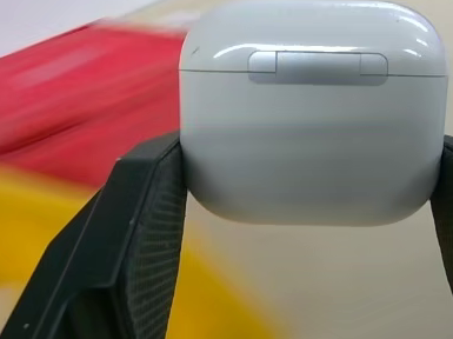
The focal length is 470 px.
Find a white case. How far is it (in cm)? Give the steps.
Position in the image: (314, 111)
Endpoints: (180, 112), (445, 112)
Apparent size = 445 - 180 = 265 px
Real size ≈ 5.0 cm
Distance from the camera = focal length × real size / apparent size = 470 × 5.0 / 265 = 8.9 cm
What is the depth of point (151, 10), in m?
0.743
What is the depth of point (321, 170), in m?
0.088
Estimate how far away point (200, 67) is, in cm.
8.7
